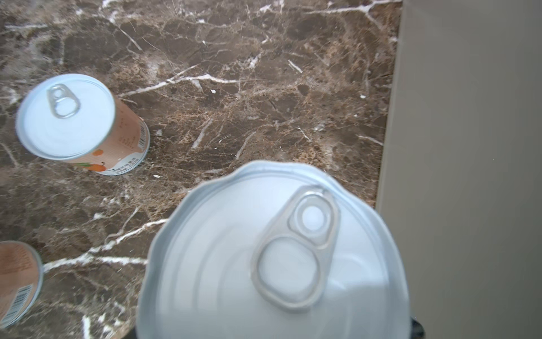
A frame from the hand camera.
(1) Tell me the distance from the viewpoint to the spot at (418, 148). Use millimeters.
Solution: That's 255 mm.
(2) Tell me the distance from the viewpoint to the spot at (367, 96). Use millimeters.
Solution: That's 268 mm.
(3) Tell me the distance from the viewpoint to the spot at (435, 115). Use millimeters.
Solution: That's 270 mm.
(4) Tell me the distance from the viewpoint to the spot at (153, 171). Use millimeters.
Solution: That's 220 mm.
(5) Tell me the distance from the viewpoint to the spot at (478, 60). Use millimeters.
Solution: That's 298 mm.
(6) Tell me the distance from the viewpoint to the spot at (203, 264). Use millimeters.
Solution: That's 88 mm.
